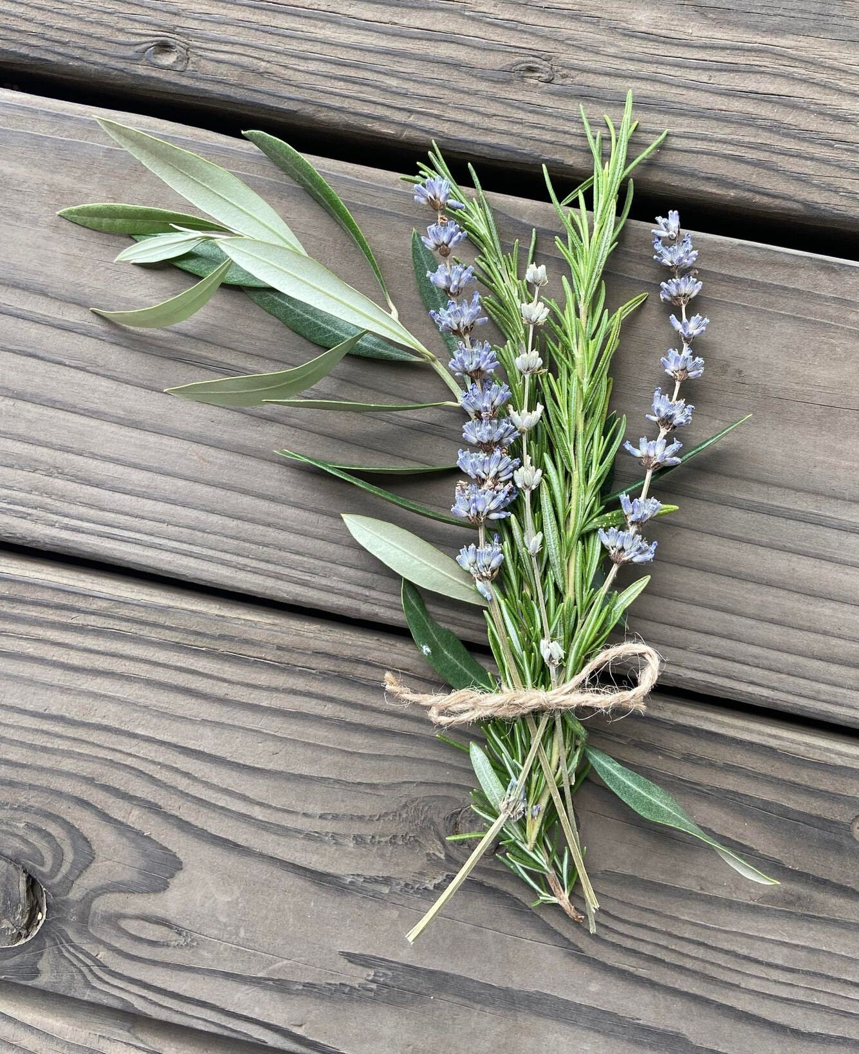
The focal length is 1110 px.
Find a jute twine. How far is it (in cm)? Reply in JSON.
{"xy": [541, 697], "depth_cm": 32.0}
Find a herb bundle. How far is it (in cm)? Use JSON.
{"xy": [504, 457], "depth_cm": 33.2}
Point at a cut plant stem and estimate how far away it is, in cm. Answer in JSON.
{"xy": [486, 838], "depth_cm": 31.7}
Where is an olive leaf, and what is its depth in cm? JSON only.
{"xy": [206, 184], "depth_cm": 34.3}
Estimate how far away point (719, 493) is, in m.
0.360
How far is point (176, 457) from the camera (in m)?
0.367
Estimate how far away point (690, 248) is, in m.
0.356
